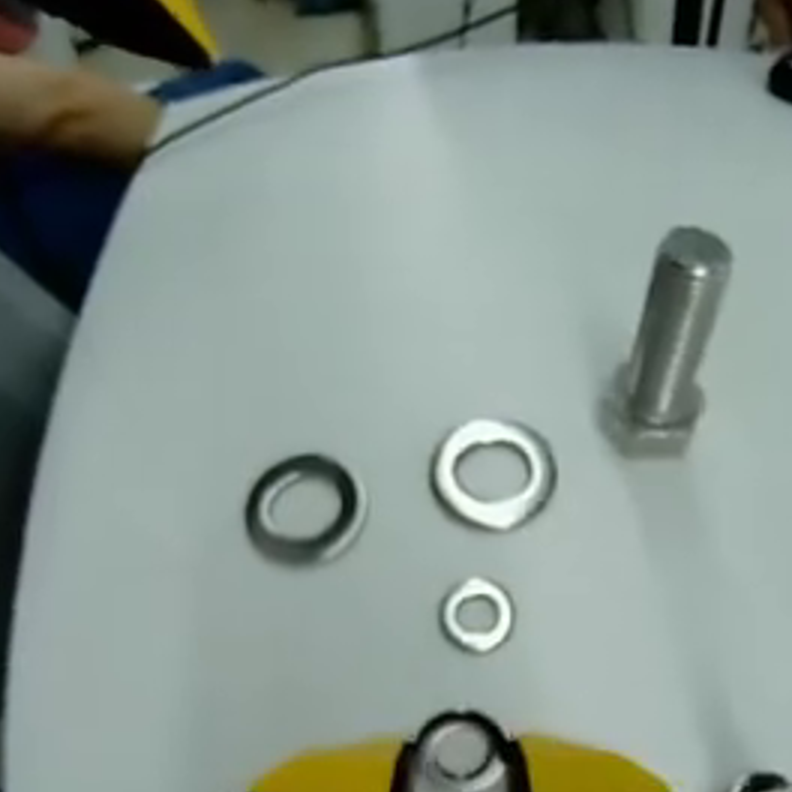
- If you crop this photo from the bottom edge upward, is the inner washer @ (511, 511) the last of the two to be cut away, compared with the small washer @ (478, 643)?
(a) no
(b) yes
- b
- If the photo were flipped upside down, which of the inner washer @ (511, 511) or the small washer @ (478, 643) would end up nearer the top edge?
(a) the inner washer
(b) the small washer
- b
